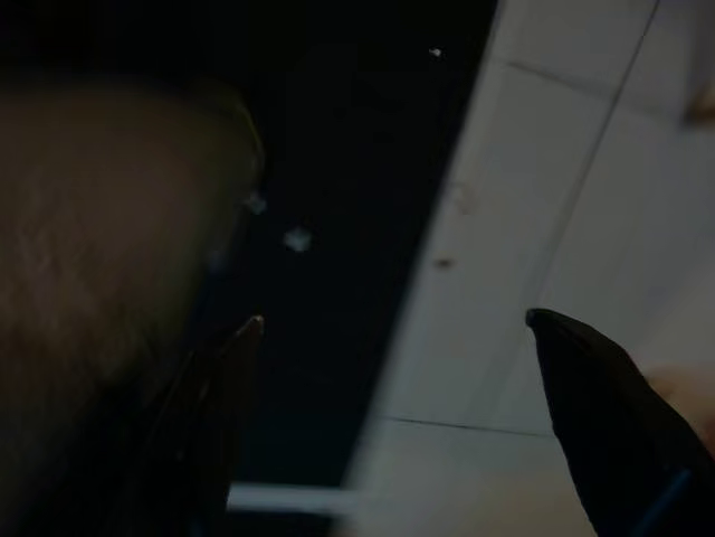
[request] What depth does the camera see the point at [460, 252] at?
[reply] Roughly 0.662 m from the viewpoint.
[request] What depth does the camera see the point at [445, 274] at?
[reply] Roughly 0.668 m from the viewpoint.
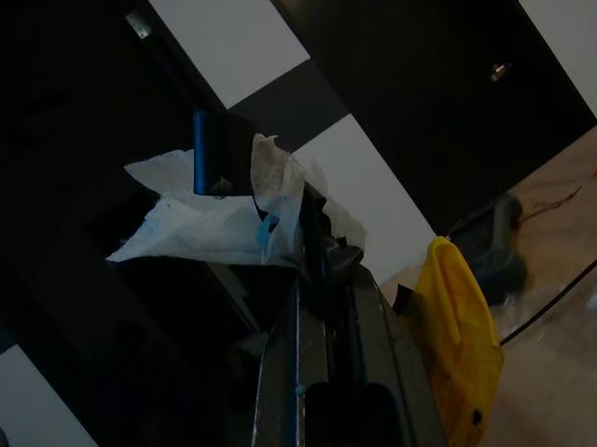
[request] What depth does the camera see the point at [261, 409] at?
[reply] Roughly 0.066 m from the viewpoint.
[request] What depth does the camera see the point at [346, 262] at?
[reply] Roughly 0.091 m from the viewpoint.
